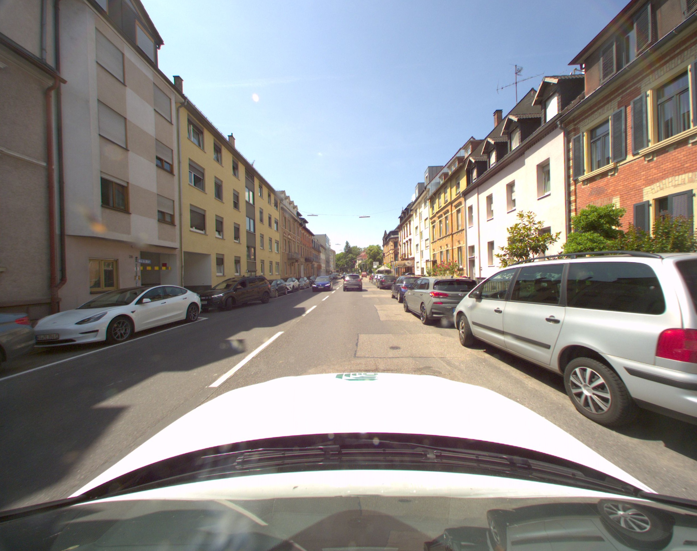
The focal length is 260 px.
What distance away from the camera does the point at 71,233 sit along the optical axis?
29.7 feet

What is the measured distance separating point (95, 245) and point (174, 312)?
4.78 metres

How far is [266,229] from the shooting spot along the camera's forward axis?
29.7m

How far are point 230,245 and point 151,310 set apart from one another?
14.2m

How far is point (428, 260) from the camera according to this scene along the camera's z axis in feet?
112

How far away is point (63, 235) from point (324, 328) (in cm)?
949

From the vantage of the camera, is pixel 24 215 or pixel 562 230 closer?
pixel 24 215

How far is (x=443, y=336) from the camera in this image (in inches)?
288

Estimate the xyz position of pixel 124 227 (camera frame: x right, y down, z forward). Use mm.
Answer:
(-9403, -1873, 10715)

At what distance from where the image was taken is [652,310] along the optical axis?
214 cm

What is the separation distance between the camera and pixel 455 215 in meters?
24.0

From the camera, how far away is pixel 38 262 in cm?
819

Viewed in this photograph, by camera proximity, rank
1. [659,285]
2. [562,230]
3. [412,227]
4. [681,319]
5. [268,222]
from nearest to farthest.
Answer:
1. [681,319]
2. [659,285]
3. [562,230]
4. [268,222]
5. [412,227]

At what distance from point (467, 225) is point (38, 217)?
76.3ft

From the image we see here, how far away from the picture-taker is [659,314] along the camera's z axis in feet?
7.19

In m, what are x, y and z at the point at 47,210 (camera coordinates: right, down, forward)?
(-9.91, -2.02, 8.45)

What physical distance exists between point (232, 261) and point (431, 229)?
2282 cm

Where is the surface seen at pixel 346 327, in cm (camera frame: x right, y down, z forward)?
(-19, 151, 743)

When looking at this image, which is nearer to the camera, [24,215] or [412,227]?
[24,215]

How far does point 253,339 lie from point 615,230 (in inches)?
482

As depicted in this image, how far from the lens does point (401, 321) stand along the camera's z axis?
869cm

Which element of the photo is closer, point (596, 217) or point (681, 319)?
point (681, 319)

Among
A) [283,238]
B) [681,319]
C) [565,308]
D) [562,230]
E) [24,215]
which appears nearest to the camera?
[681,319]
